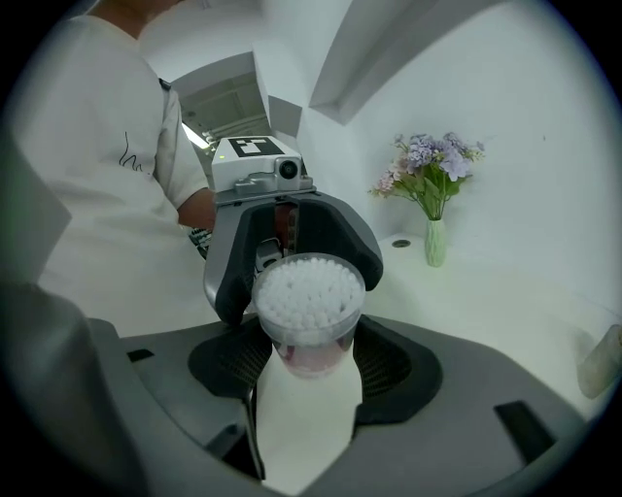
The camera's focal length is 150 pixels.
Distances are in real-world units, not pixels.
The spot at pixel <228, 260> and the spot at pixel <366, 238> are 8.4 cm apart.
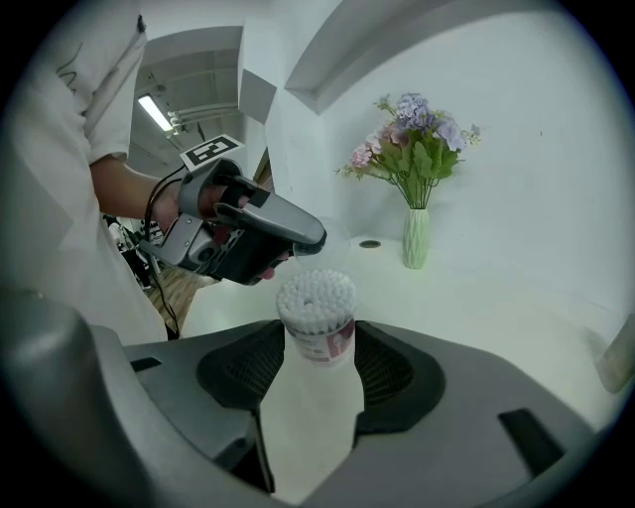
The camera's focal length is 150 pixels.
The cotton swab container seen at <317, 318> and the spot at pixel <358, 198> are 56.1 cm apart.
